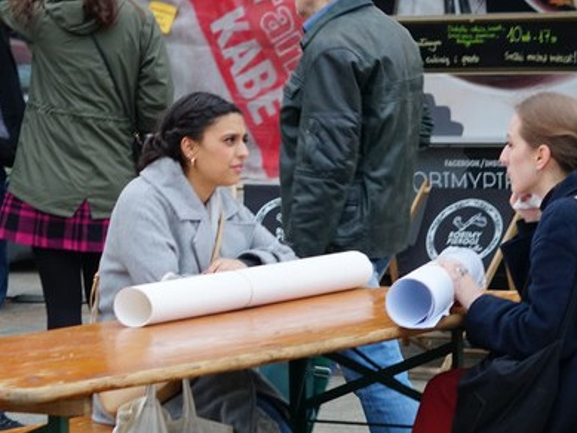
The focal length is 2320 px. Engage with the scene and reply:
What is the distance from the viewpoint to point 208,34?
482 inches

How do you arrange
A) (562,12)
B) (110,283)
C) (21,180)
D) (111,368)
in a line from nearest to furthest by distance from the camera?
(111,368), (110,283), (21,180), (562,12)

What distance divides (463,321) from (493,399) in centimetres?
27

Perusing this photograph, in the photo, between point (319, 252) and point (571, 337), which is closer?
point (571, 337)

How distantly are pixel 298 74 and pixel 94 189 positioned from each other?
1.19 meters

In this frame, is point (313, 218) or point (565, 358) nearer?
point (565, 358)

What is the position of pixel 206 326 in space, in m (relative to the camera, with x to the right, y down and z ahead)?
(-0.21, 0.28, 5.90)

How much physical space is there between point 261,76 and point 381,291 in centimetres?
539

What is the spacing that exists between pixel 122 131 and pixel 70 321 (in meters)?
0.74

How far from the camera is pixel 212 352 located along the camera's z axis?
5438 mm

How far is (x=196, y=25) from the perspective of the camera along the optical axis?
12.3 meters

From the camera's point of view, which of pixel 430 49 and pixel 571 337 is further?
pixel 430 49

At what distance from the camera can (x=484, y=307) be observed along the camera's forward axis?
597 cm

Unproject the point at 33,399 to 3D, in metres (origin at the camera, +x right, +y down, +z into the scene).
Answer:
(-0.54, 0.39, 4.87)

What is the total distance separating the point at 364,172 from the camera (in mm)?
7597

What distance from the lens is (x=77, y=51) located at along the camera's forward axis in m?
8.55

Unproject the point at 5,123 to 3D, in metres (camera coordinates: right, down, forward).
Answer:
(-1.09, -0.36, 8.89)

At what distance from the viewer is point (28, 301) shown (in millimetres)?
13491

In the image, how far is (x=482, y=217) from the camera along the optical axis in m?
10.9

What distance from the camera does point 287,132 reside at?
773 cm

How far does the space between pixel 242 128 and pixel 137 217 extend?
0.40 m

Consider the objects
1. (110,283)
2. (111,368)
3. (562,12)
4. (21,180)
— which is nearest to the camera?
(111,368)

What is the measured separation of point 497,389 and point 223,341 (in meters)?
0.76
